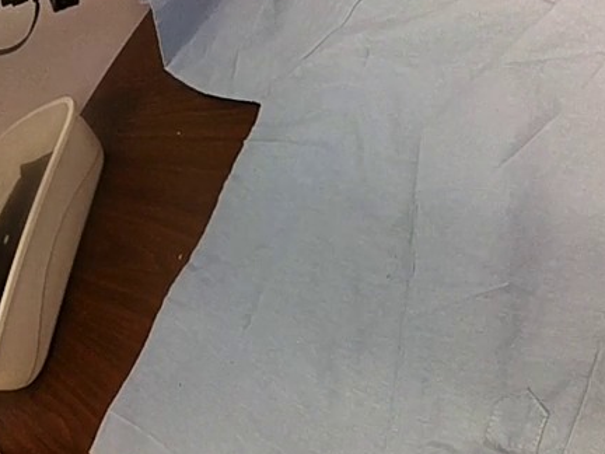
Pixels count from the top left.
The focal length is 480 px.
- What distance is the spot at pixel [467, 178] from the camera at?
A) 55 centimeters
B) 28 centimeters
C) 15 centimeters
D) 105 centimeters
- B
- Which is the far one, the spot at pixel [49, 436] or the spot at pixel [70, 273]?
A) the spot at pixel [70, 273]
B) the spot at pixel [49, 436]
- A
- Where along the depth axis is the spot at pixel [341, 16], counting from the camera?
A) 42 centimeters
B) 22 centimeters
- A
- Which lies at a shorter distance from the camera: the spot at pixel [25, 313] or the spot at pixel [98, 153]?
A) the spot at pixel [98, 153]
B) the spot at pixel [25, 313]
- B
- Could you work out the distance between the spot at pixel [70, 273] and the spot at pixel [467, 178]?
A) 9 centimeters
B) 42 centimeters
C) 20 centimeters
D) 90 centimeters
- B
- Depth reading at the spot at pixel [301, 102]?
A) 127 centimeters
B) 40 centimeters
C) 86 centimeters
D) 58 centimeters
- B
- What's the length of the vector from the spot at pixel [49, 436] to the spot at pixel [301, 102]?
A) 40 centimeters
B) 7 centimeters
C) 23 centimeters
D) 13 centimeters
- A
